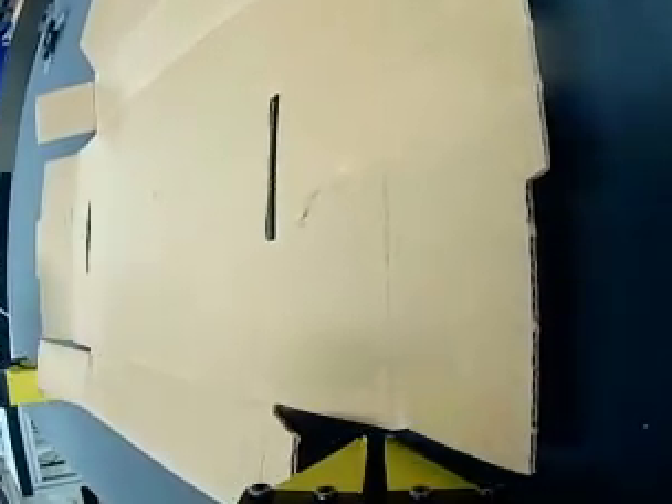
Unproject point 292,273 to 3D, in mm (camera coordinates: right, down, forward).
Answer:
(-12, 6, 128)

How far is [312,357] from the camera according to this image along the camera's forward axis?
12.0 centimetres

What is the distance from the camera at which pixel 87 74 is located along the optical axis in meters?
0.329

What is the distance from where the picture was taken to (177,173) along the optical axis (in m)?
0.183

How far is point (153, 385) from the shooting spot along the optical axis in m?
0.191

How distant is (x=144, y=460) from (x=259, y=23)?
0.204 metres

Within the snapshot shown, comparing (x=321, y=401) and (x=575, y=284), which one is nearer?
(x=575, y=284)

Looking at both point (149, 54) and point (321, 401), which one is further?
point (149, 54)

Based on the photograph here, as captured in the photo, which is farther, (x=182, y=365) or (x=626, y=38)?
(x=182, y=365)

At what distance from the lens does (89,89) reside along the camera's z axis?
0.276 m

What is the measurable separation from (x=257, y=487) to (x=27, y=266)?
532 millimetres

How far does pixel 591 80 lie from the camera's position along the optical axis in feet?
0.244

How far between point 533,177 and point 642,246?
2.3 cm

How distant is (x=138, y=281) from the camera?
207mm

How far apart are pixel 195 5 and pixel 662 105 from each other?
195 millimetres

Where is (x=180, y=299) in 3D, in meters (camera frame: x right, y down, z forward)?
(-0.061, 0.018, 0.175)

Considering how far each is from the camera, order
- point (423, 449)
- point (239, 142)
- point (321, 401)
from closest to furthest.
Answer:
point (423, 449) → point (321, 401) → point (239, 142)

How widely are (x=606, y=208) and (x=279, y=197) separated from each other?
8.9cm

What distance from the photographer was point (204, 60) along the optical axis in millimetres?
175

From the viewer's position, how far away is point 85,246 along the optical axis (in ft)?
0.908

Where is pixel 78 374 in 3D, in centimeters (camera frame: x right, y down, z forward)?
(-16.6, 7.5, 25.7)

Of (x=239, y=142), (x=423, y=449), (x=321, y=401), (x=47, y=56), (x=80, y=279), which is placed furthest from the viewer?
(x=47, y=56)

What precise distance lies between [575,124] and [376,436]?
82 millimetres
